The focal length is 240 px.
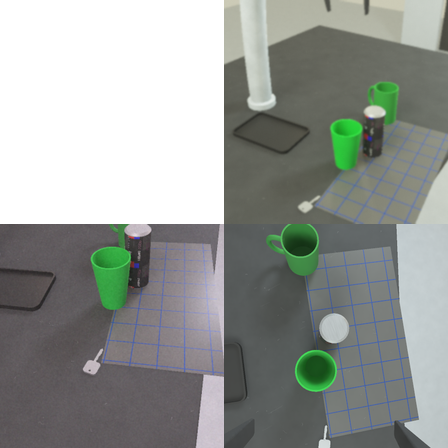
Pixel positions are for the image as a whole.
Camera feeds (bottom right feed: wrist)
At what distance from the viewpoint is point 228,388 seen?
1.728 feet

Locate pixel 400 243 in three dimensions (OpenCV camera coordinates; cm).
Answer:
(42.1, -60.5, 155.7)

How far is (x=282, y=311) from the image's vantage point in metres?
0.55

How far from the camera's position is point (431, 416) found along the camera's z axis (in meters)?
1.52

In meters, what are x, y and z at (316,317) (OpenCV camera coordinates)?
(-0.044, -0.042, 0.551)

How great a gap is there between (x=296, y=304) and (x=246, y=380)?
20.2 centimetres

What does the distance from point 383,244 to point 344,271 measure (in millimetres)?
119

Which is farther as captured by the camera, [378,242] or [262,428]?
[378,242]

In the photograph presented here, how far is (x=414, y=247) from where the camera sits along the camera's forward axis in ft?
5.13

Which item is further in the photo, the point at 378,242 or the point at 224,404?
the point at 378,242

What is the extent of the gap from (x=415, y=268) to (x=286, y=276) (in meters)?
1.23

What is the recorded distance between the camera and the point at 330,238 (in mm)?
563

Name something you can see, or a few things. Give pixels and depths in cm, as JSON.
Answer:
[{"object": "can", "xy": [333, 328], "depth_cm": 41.8}, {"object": "cup", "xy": [316, 370], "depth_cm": 54.1}, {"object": "key", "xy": [324, 441], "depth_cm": 53.7}, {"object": "mug", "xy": [299, 246], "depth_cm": 54.8}]

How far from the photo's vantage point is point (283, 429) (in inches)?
21.05

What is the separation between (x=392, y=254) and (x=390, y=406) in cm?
36.3

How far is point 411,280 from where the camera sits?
1552mm

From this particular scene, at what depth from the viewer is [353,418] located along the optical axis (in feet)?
1.80
